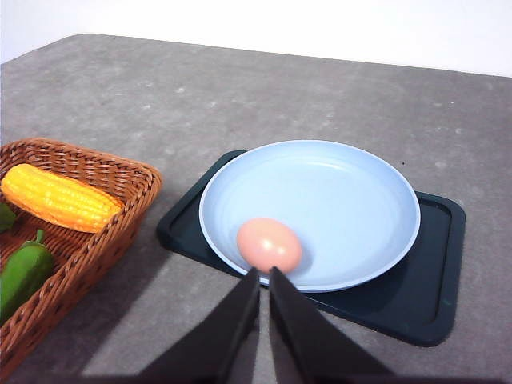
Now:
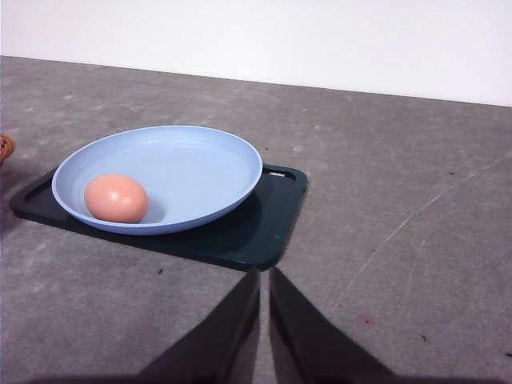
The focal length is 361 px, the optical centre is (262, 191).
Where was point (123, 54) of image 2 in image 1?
[226, 33]
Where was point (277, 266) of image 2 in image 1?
[448, 340]
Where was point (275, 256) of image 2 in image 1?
[447, 330]
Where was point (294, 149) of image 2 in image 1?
[437, 164]
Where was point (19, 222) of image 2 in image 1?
[167, 255]
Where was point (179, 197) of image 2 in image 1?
[322, 234]
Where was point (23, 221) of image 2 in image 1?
[170, 253]
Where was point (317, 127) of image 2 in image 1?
[458, 131]
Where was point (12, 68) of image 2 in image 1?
[119, 51]
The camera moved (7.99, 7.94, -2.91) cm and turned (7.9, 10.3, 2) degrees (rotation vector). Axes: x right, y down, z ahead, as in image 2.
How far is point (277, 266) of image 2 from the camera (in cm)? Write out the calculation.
In image 1: (448, 340)
Lens distortion: small
Without the rotation = (448, 340) rotated by (-7.9, -10.3, -2) degrees = (387, 382)
Parallax in y = 382 - 266 = 116 px
Pixels from centre = 382 - 191 = 191 px
Depth = (focal length * move down - pixels from centre * move ahead) / parallax = (361 * 7.94 - 191 * (-2.91)) / 116 = (2866.34 - (-555.81)) / 116 = 3422.15 / 116 = 29.5 cm
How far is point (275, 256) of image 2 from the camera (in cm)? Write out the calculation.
In image 1: (447, 330)
Lens distortion: small
Without the rotation = (447, 330) rotated by (-7.9, -10.3, -2) degrees = (385, 372)
Parallax in y = 372 - 256 = 116 px
Pixels from centre = 372 - 191 = 181 px
Depth = (focal length * move down - pixels from centre * move ahead) / parallax = (361 * 7.94 - 181 * (-2.91)) / 116 = (2866.34 - (-526.71)) / 116 = 3393.05 / 116 = 29.3 cm
